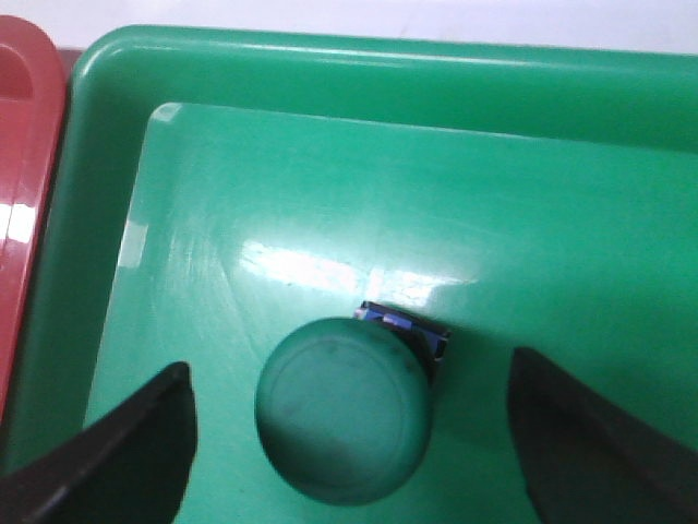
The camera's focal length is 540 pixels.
<question>What's the camera depth reading for the spot at pixel <331, 453>?</question>
<answer>10.9 centimeters</answer>
<question>distance camera the spot at pixel <180, 248></question>
<answer>21.2 centimeters</answer>
<question>distance camera the spot at pixel <187, 96></question>
<answer>21.4 centimeters</answer>
<question>Find the real distance, not the image one, between the spot at pixel <187, 96> and the spot at pixel <331, 453>.</question>
<answer>15.8 centimeters</answer>
<question>How far away from the viewer does the spot at pixel <58, 162> sit?</question>
<answer>19.8 centimeters</answer>
<question>Judging from the image, how far is the spot at pixel <180, 248> from the spot at pixel <236, 167>?</question>
<answer>3.9 centimeters</answer>
